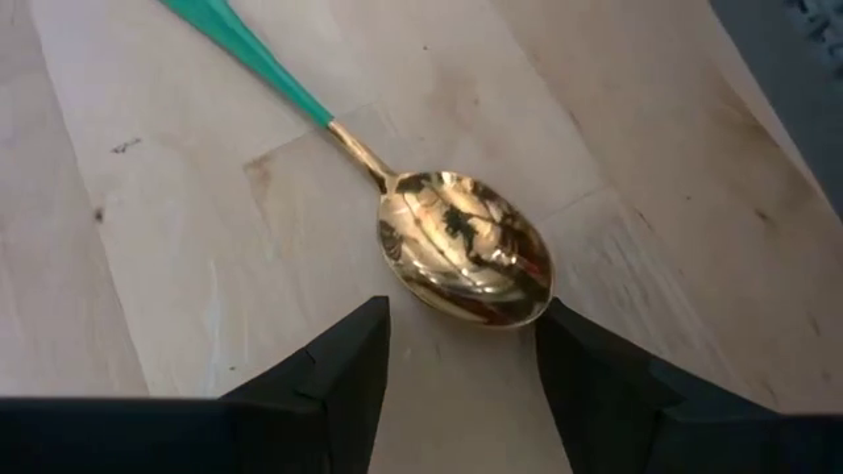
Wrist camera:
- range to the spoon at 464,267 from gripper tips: 0.8 inches
